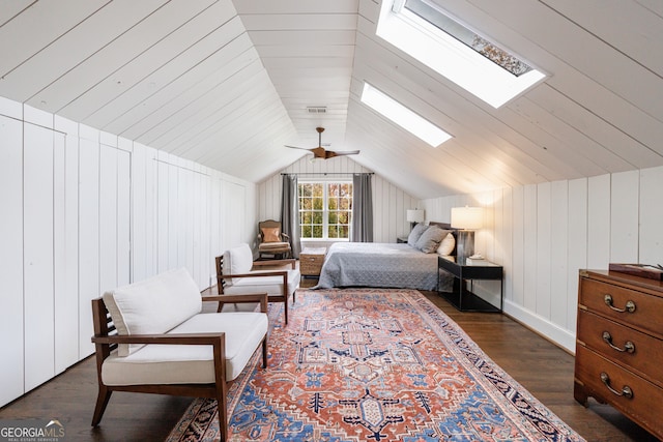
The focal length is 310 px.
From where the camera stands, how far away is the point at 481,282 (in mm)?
4125

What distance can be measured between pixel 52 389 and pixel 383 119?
3818 mm

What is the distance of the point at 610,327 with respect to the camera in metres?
1.63

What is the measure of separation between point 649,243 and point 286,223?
6317 mm

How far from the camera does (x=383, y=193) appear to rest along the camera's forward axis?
7.44 m

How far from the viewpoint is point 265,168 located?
640cm

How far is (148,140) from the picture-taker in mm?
3104

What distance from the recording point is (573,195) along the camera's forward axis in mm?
2557

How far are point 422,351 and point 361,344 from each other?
508 mm

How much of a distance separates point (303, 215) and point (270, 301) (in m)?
4.60

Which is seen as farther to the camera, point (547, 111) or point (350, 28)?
point (350, 28)

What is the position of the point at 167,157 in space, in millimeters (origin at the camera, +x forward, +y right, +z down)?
(3572, -1920, -739)

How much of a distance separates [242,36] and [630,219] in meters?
3.07

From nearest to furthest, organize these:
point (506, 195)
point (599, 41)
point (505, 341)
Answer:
point (599, 41)
point (505, 341)
point (506, 195)

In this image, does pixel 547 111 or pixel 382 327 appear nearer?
pixel 547 111

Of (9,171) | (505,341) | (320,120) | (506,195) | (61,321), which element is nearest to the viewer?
(9,171)

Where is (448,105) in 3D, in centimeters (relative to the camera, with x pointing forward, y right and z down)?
(253, 96, -96)

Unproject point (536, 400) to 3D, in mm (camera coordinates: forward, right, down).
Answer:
(1859, 1245, 1091)

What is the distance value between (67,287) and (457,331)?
3263 millimetres

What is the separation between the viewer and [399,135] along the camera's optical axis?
3895 mm

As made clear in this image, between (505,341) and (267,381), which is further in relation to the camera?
(505,341)

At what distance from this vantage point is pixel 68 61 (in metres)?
1.80

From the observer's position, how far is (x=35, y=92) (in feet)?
6.13
